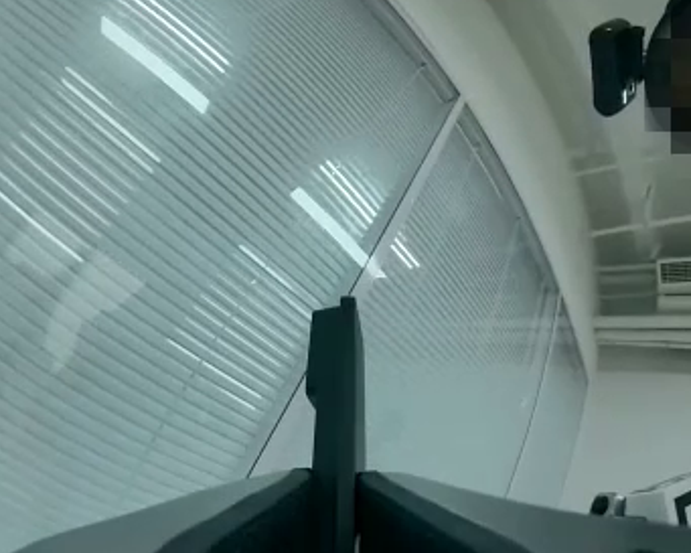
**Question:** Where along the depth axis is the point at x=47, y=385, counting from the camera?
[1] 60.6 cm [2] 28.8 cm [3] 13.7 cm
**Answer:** 2

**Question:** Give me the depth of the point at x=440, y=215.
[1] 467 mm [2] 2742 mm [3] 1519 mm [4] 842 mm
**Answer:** 4

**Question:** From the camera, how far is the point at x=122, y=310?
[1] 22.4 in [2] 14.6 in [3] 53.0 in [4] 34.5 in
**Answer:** 2

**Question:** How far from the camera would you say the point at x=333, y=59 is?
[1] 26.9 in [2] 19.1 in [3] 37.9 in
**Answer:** 1

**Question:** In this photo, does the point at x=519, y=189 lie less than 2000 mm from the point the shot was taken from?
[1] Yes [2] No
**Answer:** 1

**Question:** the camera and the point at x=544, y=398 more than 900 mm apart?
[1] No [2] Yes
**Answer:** 2

